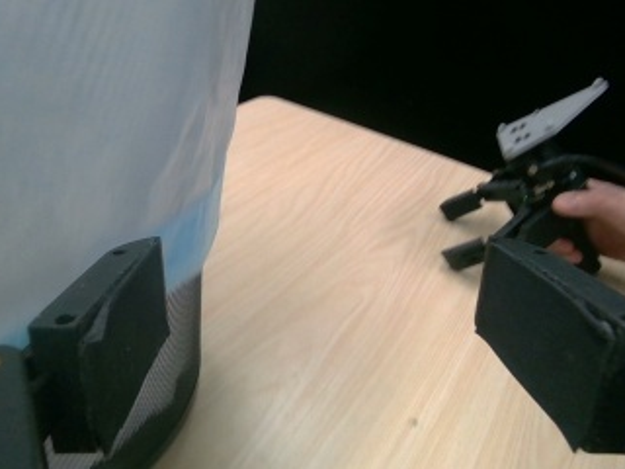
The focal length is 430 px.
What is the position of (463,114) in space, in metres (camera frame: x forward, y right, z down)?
(1.274, 0.439, -0.351)

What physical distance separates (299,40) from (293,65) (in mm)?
86

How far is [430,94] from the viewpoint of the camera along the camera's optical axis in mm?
1298

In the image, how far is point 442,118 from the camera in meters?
1.311

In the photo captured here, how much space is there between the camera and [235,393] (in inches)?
11.28

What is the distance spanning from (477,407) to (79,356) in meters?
0.305

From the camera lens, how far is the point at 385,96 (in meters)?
1.365

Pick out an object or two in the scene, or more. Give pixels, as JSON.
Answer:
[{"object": "bag", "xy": [43, 147]}]

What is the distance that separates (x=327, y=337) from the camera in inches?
13.24

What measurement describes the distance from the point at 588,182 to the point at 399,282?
176mm

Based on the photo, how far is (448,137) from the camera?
1.327 metres

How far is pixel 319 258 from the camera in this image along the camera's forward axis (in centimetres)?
40.8

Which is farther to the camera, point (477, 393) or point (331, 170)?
point (331, 170)

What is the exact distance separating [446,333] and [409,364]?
50 millimetres

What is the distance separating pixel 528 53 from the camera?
112.8 cm

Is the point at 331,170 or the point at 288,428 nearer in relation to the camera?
the point at 288,428

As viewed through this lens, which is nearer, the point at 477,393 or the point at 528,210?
the point at 477,393

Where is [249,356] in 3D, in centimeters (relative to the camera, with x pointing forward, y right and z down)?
(31.2, -4.8, 9.1)
